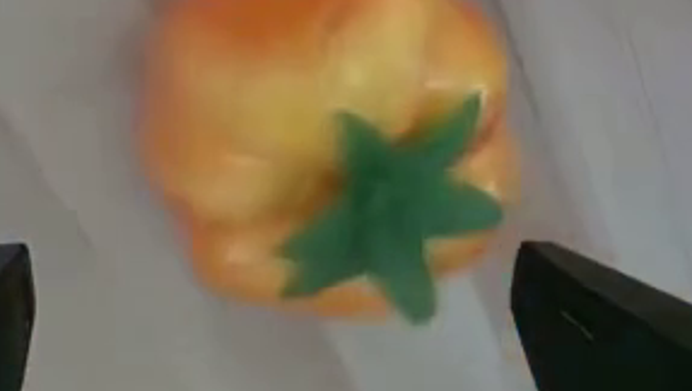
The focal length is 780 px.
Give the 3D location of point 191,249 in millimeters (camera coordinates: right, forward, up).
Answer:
(-31, 153, -11)

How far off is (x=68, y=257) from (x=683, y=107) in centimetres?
17.5

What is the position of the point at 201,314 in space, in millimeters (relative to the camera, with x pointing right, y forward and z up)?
(-41, 215, -33)

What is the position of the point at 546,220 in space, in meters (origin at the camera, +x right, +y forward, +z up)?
(0.055, 0.238, -0.007)

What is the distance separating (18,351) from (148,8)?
0.349 feet

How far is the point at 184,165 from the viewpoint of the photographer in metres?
0.143

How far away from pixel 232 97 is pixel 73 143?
0.069 metres

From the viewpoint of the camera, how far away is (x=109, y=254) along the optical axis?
0.200 m

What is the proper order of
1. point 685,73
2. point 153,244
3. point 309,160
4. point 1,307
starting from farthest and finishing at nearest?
point 685,73 > point 153,244 > point 309,160 > point 1,307

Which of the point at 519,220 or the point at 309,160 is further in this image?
the point at 519,220

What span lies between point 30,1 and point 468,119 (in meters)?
0.102

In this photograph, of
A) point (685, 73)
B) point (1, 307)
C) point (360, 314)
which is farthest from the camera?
point (685, 73)

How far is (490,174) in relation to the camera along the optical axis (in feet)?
0.514

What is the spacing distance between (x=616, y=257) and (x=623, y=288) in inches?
6.35

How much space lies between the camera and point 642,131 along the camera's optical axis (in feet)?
0.775

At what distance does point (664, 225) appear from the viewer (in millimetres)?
251

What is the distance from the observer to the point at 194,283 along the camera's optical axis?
0.691ft

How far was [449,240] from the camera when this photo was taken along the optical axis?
0.156m

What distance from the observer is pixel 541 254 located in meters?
0.108

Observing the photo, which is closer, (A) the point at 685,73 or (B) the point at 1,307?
(B) the point at 1,307

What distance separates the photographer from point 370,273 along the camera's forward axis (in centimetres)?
15.2

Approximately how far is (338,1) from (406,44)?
1.4cm
